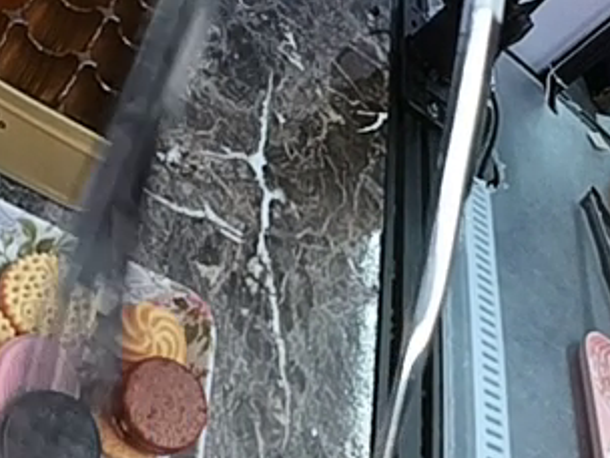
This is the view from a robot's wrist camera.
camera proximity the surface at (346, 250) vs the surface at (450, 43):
the surface at (346, 250)
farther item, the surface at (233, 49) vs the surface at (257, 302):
the surface at (233, 49)
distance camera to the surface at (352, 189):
513 mm
